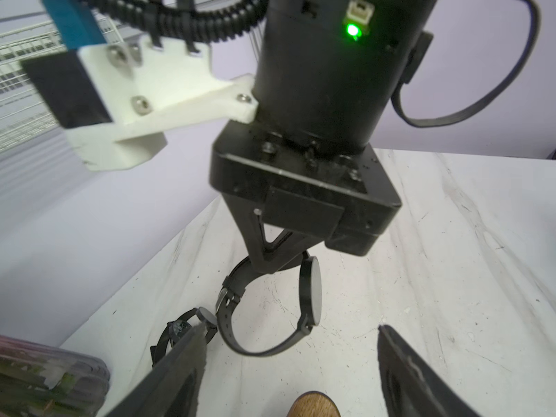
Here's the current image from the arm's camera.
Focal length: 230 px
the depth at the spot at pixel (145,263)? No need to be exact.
Approx. 57 cm.
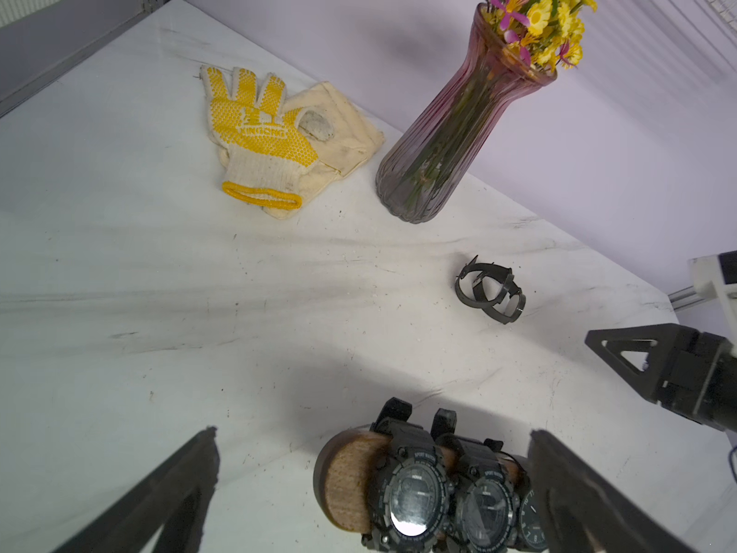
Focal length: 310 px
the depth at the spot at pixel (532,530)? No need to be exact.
Approx. 22 cm.
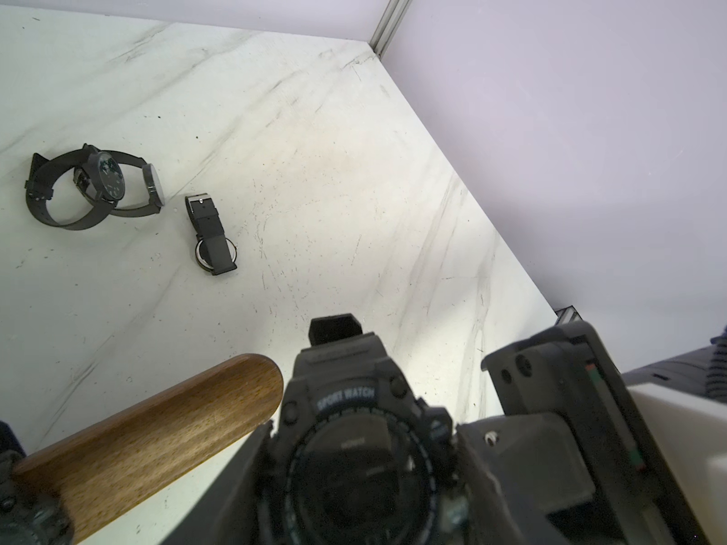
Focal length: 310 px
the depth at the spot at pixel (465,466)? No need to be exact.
Approx. 8 cm.
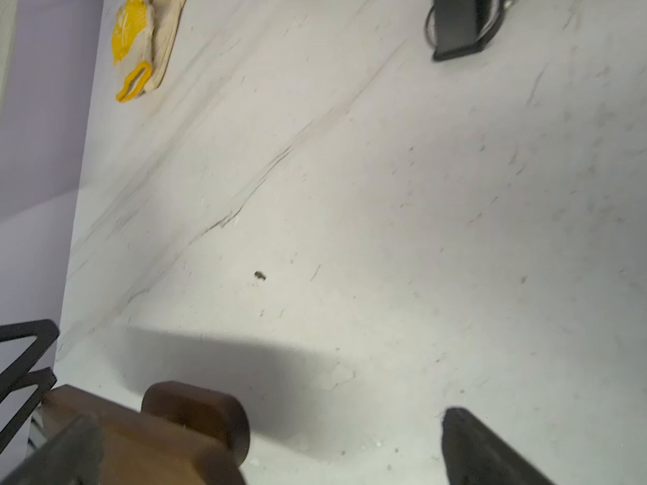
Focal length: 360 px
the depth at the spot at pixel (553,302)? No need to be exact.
Approx. 18 cm.
